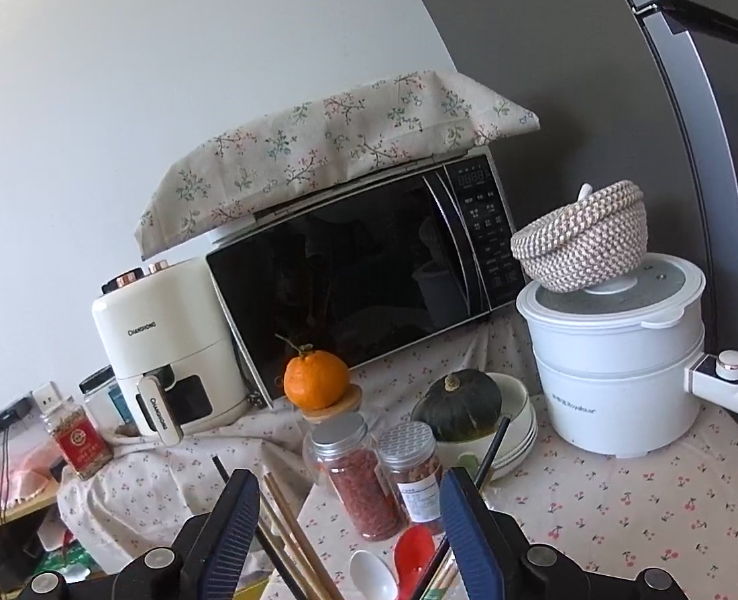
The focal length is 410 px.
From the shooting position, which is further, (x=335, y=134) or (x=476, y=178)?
(x=476, y=178)

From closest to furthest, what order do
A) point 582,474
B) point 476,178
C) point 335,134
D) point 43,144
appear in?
point 582,474 → point 335,134 → point 476,178 → point 43,144

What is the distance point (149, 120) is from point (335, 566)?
37.21 inches

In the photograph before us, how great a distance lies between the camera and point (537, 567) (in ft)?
0.21

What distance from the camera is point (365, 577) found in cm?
22.3

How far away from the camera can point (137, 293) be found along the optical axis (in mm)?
586

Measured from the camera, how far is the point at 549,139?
67.9 centimetres

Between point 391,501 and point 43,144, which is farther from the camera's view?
point 43,144

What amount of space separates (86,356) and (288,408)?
59.1cm

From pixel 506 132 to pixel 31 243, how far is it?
1.04 metres

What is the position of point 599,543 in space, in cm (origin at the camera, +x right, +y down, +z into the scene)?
(22.4, 21.7, 29.6)

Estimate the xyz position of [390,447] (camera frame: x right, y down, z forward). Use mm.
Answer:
(22, 144, 385)

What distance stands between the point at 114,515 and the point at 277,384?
0.41 metres

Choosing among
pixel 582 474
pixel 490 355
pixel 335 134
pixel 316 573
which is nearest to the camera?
pixel 316 573

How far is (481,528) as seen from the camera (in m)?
0.08

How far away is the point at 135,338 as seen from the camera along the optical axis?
0.59 metres

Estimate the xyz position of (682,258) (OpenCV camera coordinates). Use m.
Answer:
(0.453, -0.084, 0.474)

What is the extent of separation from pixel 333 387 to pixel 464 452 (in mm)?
174

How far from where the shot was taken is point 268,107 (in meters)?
0.83

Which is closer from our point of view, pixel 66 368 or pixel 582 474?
pixel 582 474

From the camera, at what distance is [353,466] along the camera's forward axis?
386mm

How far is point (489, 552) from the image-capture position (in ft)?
0.23

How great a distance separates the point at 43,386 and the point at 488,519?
1.14m
